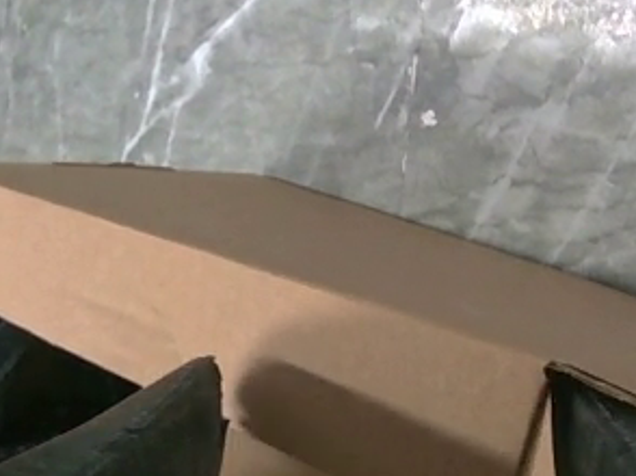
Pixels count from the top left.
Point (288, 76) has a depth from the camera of 33 centimetres.
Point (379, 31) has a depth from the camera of 30 centimetres.
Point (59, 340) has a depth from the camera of 20 centimetres.
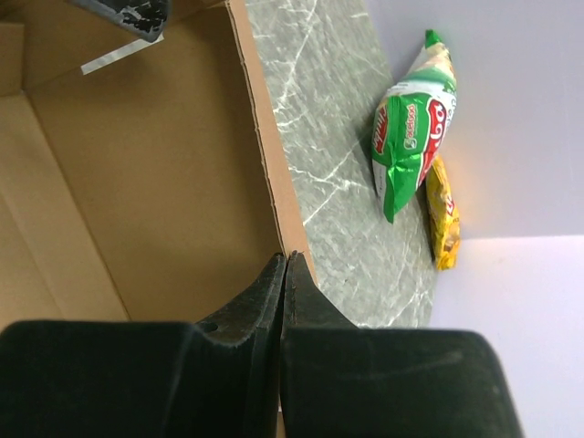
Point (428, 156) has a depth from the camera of 46 centimetres.
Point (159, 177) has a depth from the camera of 17 centimetres.
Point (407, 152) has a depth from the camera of 45 centimetres.
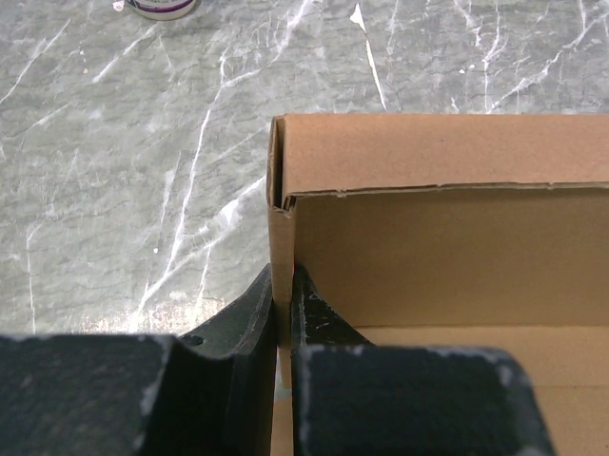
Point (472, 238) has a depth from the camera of 14 centimetres.
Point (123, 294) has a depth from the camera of 20 centimetres.
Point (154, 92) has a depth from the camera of 25 centimetres.
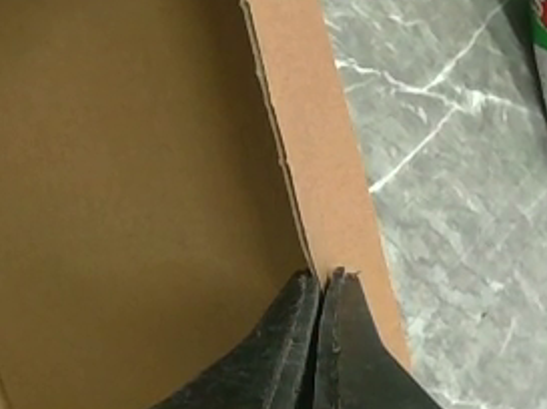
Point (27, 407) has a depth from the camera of 21 centimetres.
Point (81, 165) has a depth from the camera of 19 centimetres.
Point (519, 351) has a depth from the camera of 43 centimetres.
